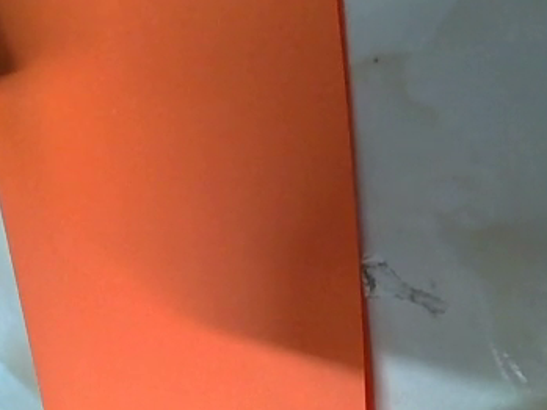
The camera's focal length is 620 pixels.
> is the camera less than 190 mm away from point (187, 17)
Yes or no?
Yes
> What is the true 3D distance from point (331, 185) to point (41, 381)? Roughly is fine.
Roughly 126 mm
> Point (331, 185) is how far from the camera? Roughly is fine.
Roughly 86 mm
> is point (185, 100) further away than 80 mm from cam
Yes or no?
Yes
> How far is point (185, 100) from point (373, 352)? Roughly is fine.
Roughly 48 mm
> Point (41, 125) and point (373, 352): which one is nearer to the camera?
Point (373, 352)
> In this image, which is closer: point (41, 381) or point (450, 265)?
Point (450, 265)
